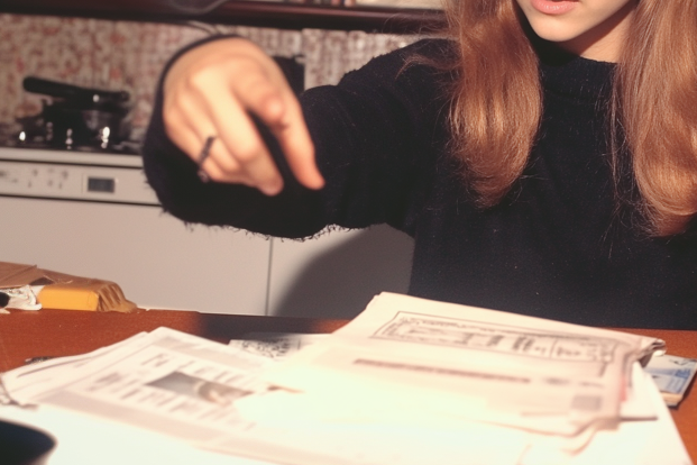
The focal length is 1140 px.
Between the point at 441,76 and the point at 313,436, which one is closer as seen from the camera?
the point at 313,436

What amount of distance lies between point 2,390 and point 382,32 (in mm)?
2596

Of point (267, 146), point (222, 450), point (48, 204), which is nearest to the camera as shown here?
point (222, 450)

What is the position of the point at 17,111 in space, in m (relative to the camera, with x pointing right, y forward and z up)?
(-0.96, 3.42, 0.35)

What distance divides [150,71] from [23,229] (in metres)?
0.72

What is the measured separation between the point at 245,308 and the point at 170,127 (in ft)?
6.64

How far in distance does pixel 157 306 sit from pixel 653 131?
5.48 ft

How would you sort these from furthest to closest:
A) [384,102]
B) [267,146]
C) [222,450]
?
[384,102] > [267,146] > [222,450]

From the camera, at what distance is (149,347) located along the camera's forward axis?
87 centimetres

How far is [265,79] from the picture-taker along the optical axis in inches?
30.6

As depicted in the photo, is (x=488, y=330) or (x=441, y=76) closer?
(x=488, y=330)

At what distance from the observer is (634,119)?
4.75ft

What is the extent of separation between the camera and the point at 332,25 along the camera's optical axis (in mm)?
3258

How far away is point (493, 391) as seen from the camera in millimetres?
705

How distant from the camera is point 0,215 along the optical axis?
283cm

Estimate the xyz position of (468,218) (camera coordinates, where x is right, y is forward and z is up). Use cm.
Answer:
(16, 151, 2)

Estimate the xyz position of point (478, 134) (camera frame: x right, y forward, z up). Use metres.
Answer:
(0.17, 1.45, 0.13)

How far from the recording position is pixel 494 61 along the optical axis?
148 centimetres

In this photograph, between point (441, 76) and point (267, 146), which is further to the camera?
point (441, 76)

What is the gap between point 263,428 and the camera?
69 centimetres

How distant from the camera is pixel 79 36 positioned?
338 centimetres

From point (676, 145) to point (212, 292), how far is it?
1.59 meters

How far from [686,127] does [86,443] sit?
0.97m
